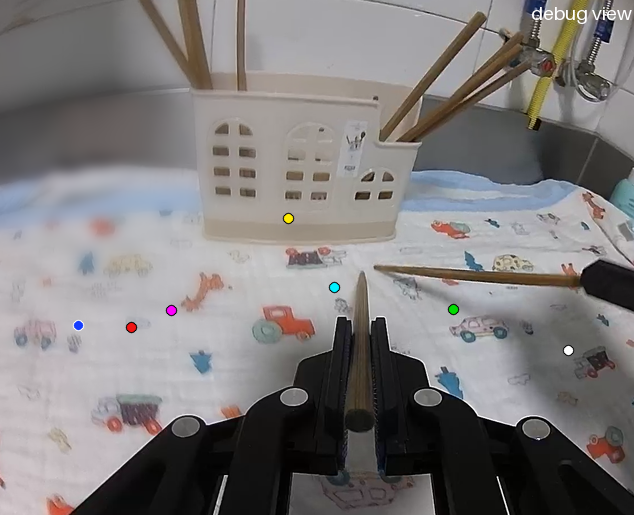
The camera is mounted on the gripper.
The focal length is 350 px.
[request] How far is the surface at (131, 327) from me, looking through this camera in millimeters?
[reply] 241
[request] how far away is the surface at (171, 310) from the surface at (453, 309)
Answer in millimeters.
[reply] 234
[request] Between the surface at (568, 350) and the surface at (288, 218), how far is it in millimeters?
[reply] 286
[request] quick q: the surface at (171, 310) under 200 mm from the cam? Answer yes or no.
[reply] no
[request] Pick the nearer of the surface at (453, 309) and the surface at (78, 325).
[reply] surface at (78, 325)
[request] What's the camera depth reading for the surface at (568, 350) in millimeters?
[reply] 251
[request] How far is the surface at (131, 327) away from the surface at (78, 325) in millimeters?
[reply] 50
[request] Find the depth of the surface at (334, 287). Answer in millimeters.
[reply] 294
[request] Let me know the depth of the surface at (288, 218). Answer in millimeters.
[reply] 313
